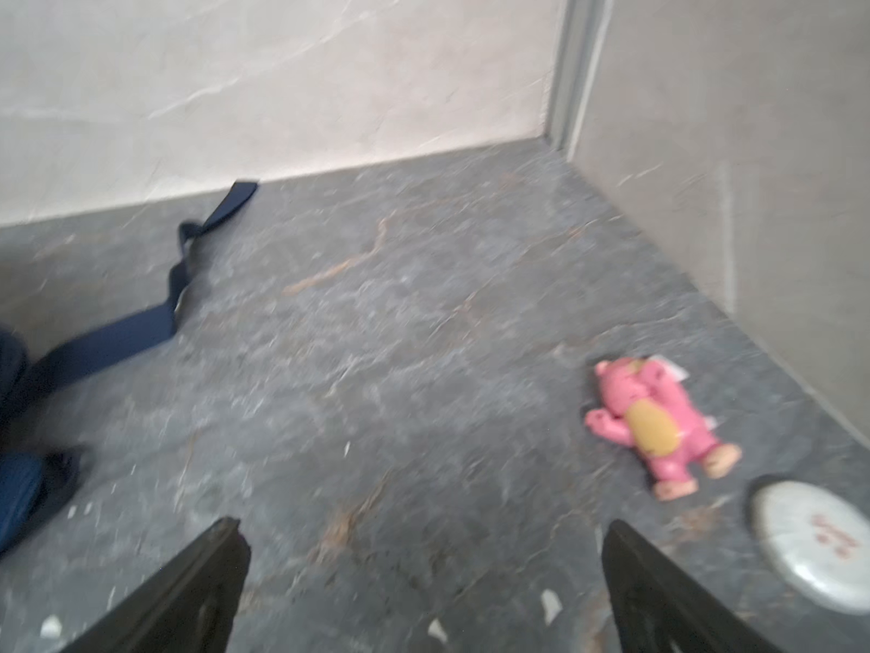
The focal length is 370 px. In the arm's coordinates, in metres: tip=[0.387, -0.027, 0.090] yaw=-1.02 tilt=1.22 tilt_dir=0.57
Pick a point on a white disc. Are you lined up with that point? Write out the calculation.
White disc: pixel (821, 546)
Where the gripper would land if it went straight down: (428, 595)
Offset right in the picture ~ 0.164 m
Offset up in the picture ~ 0.012 m
Picture right, in the arm's axes = (cos(yaw), sin(yaw)) = (cos(-1.02), sin(-1.02)) = (0.523, -0.852)
Picture up, in the arm's axes = (-sin(yaw), cos(yaw)) = (0.852, 0.523)
Move = offset right * picture right + offset up * picture up = 0.164 * (0.523, -0.852) + 0.012 * (0.852, 0.523) = (0.096, -0.133) m
Goal = tip + move = (0.387, -0.027) + (0.096, -0.133) = (0.483, -0.160) m
Distance to move = sqrt(0.096**2 + (-0.133)**2) = 0.164 m
Lined up (within 0.02 m)? 0.164 >= 0.02, so no
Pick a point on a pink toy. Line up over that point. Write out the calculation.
Pink toy: pixel (658, 423)
Where the gripper would land if it went straight down: (428, 595)
Offset right in the picture ~ 0.107 m
Offset up in the picture ~ 0.056 m
Picture right, in the arm's axes = (cos(yaw), sin(yaw)) = (cos(-1.02), sin(-1.02)) = (0.523, -0.852)
Picture up, in the arm's axes = (-sin(yaw), cos(yaw)) = (0.852, 0.523)
Move = offset right * picture right + offset up * picture up = 0.107 * (0.523, -0.852) + 0.056 * (0.852, 0.523) = (0.104, -0.062) m
Goal = tip + move = (0.387, -0.027) + (0.104, -0.062) = (0.491, -0.089) m
Distance to move = sqrt(0.104**2 + (-0.062)**2) = 0.121 m
Lined up to begin with (within 0.02 m)? 0.121 >= 0.02, so no
